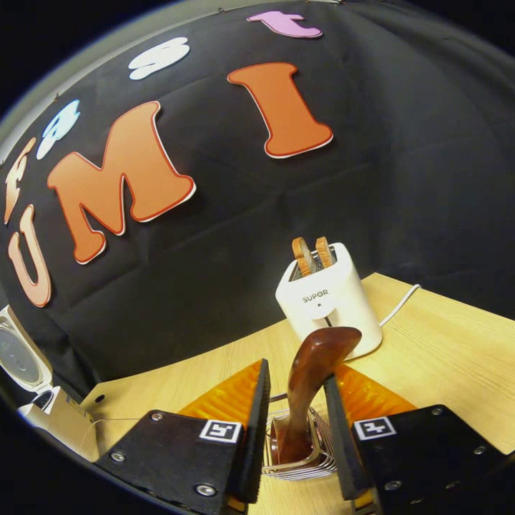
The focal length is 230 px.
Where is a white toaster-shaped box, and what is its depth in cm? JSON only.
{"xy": [318, 297], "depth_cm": 26.7}
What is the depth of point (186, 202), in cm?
37.1
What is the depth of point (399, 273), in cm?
52.9
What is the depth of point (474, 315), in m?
0.255
